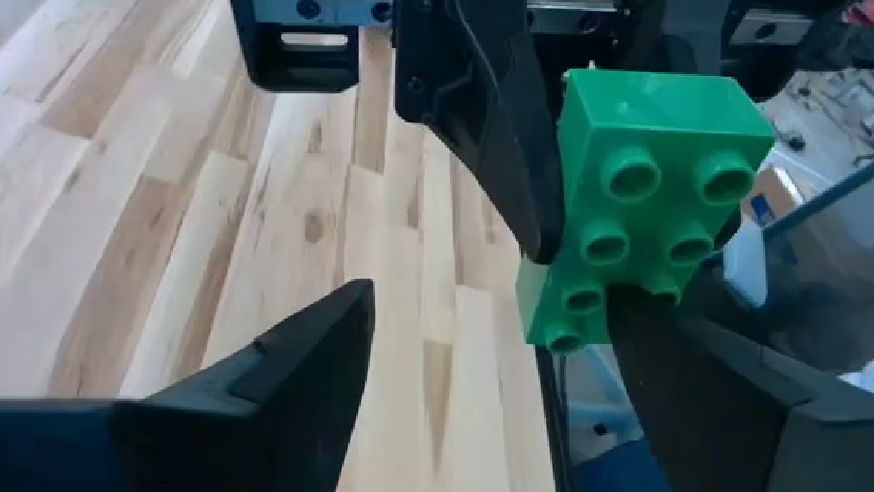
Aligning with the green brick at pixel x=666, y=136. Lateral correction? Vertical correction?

Right 2.6 cm and up 3.9 cm

